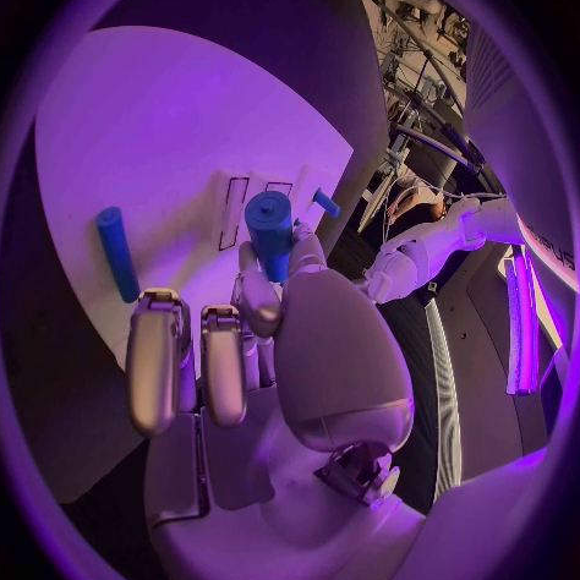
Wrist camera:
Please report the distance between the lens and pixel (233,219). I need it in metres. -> 0.126 m.
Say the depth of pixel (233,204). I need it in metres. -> 0.115 m.
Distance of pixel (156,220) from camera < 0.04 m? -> No.
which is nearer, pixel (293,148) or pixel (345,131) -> Pixel (293,148).
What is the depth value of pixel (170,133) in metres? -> 0.058 m.
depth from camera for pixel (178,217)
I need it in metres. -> 0.093 m.
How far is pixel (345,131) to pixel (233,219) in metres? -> 0.213 m.
